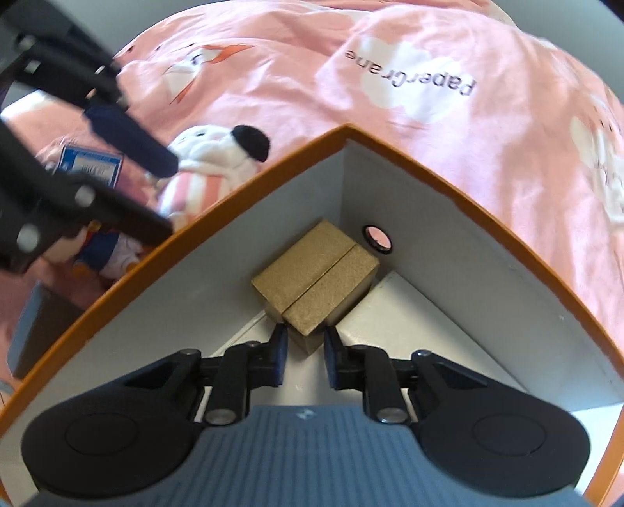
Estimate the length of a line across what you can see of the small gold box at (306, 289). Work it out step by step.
True size ≈ 6.1 cm
Edge pixels: (278, 321), (352, 239)
Apparent size = √((352 - 278)² + (321 - 239)²) = 110 px
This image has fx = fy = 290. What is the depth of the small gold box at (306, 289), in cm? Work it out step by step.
Depth = focal length · true size / apparent size = 290 · 6.1 / 110 = 16.1 cm
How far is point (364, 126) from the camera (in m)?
0.276
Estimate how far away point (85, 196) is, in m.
0.077
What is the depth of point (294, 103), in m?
0.278
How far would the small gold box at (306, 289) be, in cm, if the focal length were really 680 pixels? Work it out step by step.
Depth = focal length · true size / apparent size = 680 · 6.1 / 110 = 37.7 cm
